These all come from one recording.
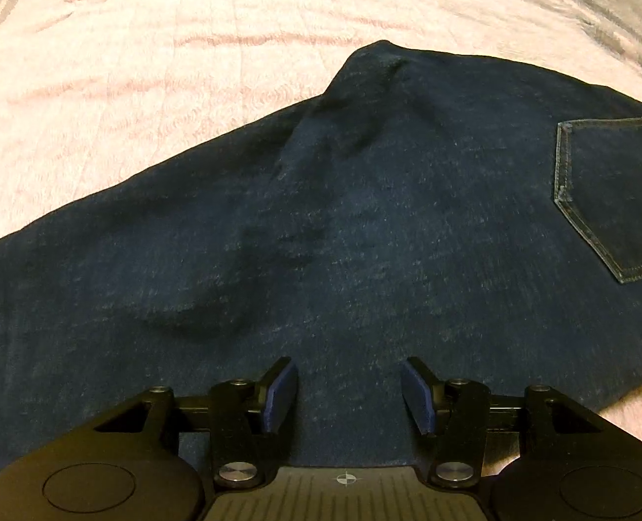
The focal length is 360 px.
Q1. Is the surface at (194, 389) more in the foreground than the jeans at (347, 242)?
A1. Yes

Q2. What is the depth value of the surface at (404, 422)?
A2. 14 cm

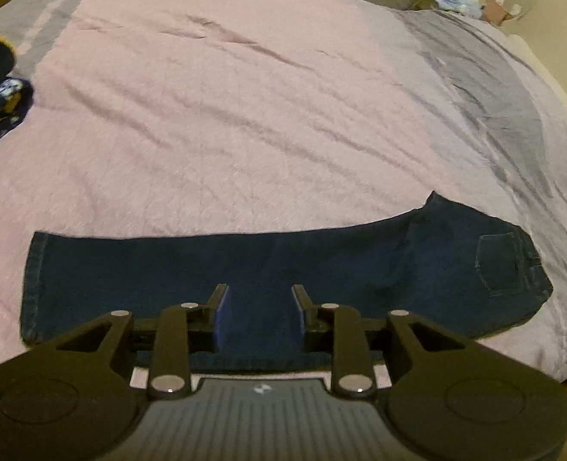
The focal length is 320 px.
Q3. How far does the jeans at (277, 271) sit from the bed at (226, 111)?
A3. 29 cm

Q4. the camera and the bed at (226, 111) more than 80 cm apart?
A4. No

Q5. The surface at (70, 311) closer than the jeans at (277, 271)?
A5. Yes

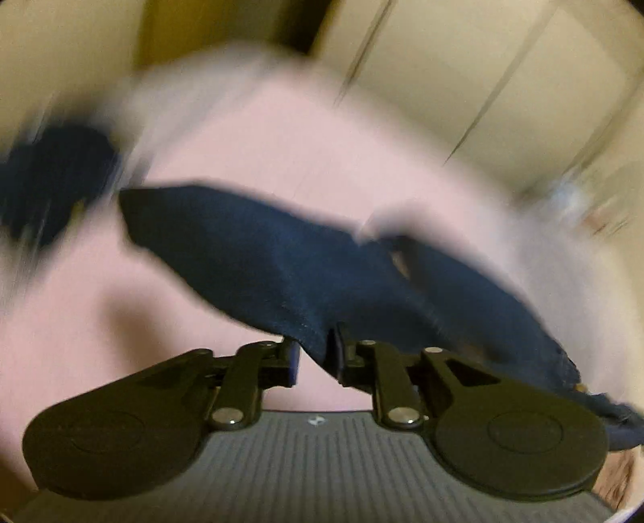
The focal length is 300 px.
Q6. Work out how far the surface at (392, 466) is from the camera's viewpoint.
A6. 5 cm

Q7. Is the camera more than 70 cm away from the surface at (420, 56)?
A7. Yes

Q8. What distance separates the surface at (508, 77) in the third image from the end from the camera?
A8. 20 cm

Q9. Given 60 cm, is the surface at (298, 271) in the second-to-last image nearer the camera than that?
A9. Yes

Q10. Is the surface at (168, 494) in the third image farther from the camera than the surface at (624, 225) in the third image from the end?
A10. No

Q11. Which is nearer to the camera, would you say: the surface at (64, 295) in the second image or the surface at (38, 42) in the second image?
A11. The surface at (64, 295) in the second image

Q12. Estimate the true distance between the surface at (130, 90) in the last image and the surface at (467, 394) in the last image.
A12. 106 cm

